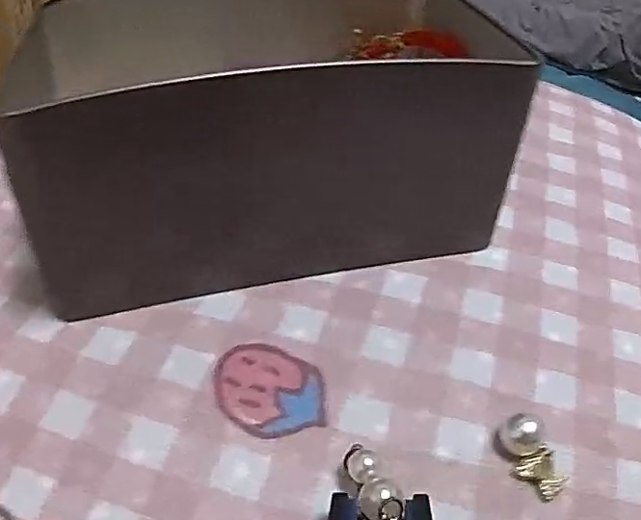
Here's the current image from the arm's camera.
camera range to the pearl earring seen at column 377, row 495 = 4.8 in
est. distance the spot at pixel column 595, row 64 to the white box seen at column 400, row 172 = Not in frame
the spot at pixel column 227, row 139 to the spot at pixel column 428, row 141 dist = 2.1 in
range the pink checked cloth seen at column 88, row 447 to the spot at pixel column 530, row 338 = 4.9 in
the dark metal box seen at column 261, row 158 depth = 5.8 in
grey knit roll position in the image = No grey knit roll in view
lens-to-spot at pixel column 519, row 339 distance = 6.5 in
